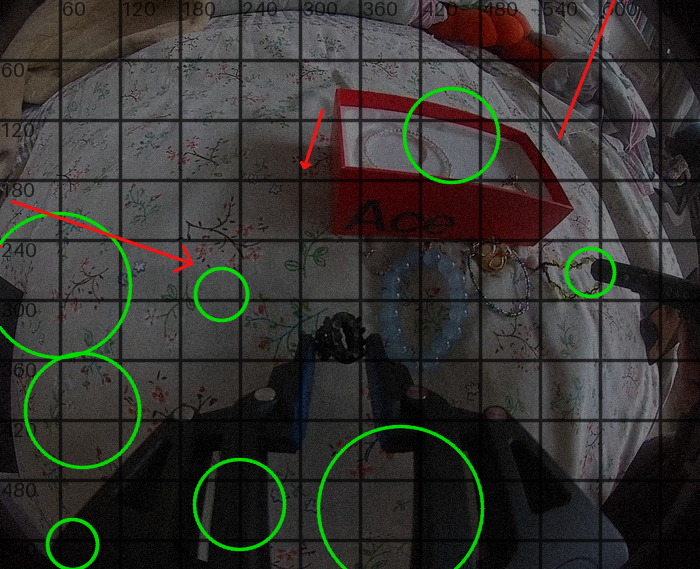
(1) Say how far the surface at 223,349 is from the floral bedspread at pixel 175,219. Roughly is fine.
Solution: 9 cm
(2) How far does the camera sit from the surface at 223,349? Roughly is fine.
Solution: 13 cm
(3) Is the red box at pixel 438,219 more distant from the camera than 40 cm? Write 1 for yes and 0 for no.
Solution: 0
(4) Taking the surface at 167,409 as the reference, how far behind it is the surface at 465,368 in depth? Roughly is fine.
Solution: 3 cm
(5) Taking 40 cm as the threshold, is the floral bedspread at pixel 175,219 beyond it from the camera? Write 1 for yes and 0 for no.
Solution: 0
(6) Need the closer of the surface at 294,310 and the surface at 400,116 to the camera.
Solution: the surface at 294,310
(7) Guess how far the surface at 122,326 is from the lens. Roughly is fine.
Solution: 12 cm
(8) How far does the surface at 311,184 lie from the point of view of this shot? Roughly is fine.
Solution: 19 cm
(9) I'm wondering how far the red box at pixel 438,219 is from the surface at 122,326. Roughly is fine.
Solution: 21 cm
